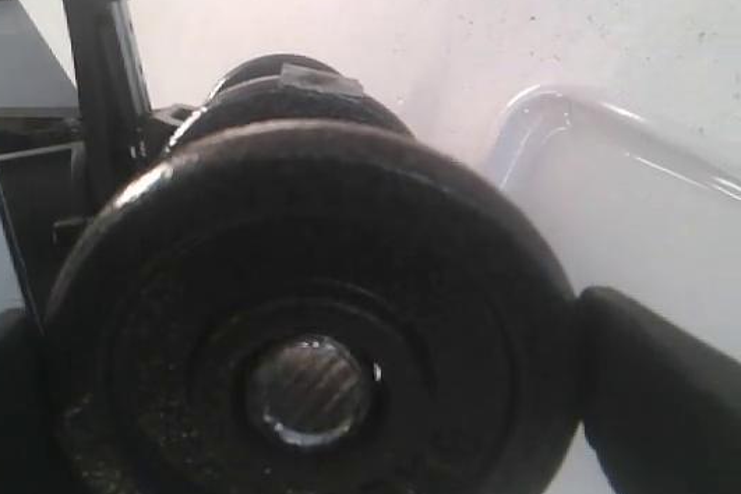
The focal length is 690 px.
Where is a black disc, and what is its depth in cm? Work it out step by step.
Pixel: (286, 253)
Edges: (52, 345), (574, 345)
Size in pixels = 574 − 52 = 522 px
Physical size ≈ 7.5 cm
Distance = focal length × physical size / size in pixels = 690 × 7.5 / 522 = 9.9 cm
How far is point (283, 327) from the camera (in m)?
0.099
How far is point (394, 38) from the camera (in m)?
0.368
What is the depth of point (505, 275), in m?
0.096
